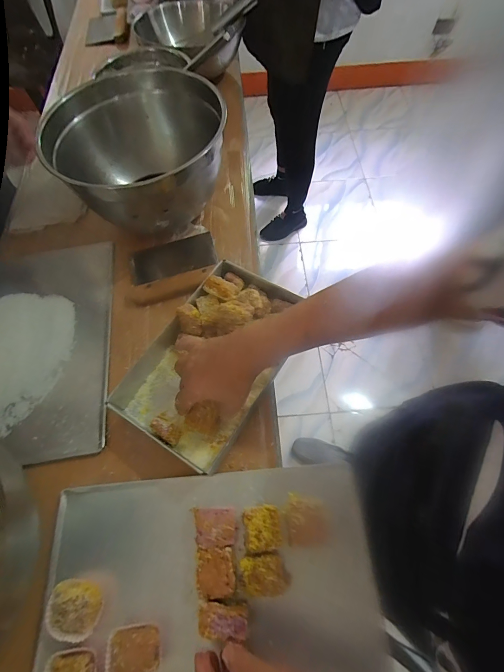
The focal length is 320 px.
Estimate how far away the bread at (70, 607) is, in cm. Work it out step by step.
Endpoints: (73, 578), (73, 643)
Real size ≈ 6.9 cm
Size in the image = 643 - 578 = 65 px
Distance = focal length × real size / size in the image = 320 × 6.9 / 65 = 34.0 cm
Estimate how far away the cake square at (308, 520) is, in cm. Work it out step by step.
Endpoints: (297, 495), (297, 546)
Real size ≈ 5.8 cm
Size in the image = 546 - 495 = 51 px
Distance = focal length × real size / size in the image = 320 × 5.8 / 51 = 36.4 cm
